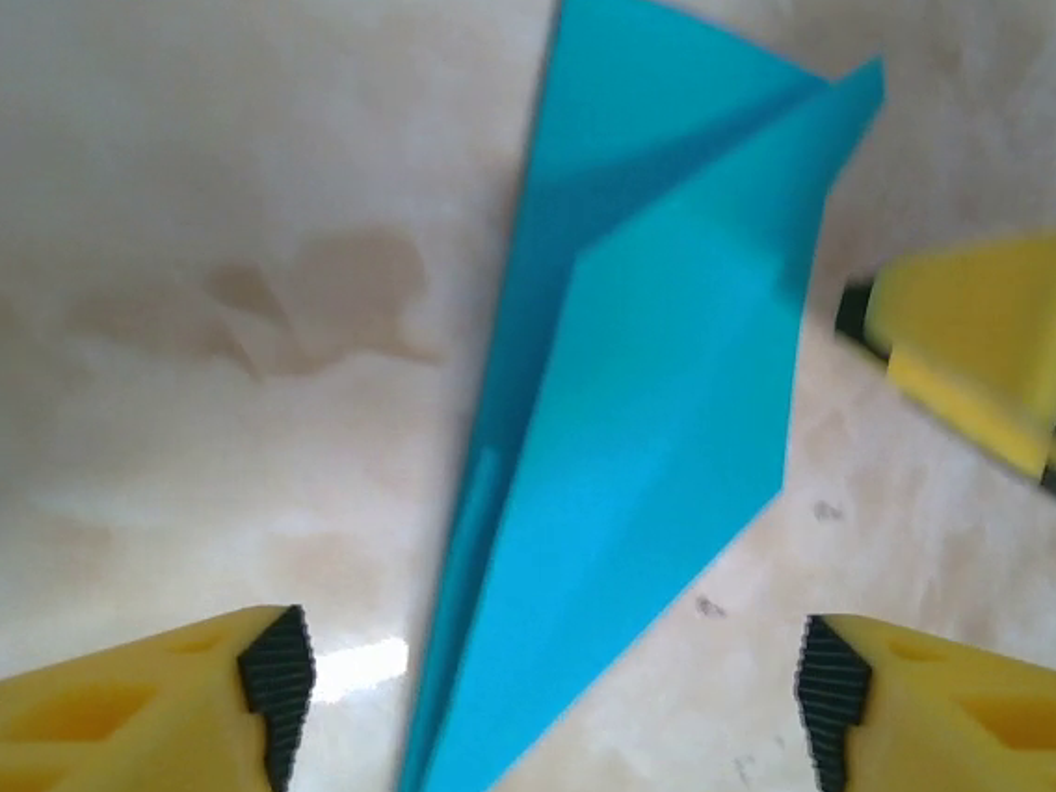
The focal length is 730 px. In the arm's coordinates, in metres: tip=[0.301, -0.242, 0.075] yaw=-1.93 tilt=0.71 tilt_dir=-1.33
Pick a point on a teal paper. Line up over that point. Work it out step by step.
Teal paper: at (686, 155)
Where the gripper would land: (374, 533)
Offset right in the image ≈ 0.078 m
Offset up in the image ≈ 0.082 m
Image right, in the arm's axes = (cos(yaw), sin(yaw)) = (cos(-1.93), sin(-1.93)) = (-0.352, -0.936)
Image up, in the arm's axes = (-sin(yaw), cos(yaw)) = (0.936, -0.352)
Move = offset right × image right + offset up × image up = 0.078 × (-0.352, -0.936) + 0.082 × (0.936, -0.352) = (0.049, -0.102) m
New position = tip + move = (0.301, -0.242) + (0.049, -0.102) = (0.350, -0.344) m
Distance to move = √(0.049² + (-0.102)²) = 0.113 m
Already lined up (within 0.02 m)? 0.113 ≥ 0.02, so no
